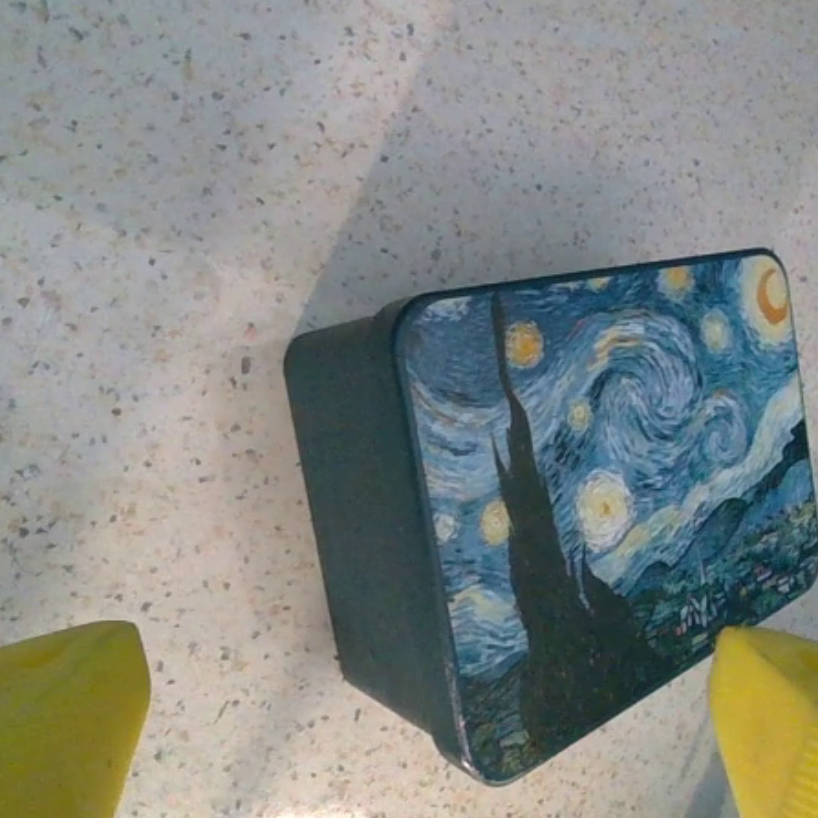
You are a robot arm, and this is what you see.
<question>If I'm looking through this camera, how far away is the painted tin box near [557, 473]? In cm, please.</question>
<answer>19.6 cm</answer>
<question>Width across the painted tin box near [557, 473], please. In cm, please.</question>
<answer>12.6 cm</answer>
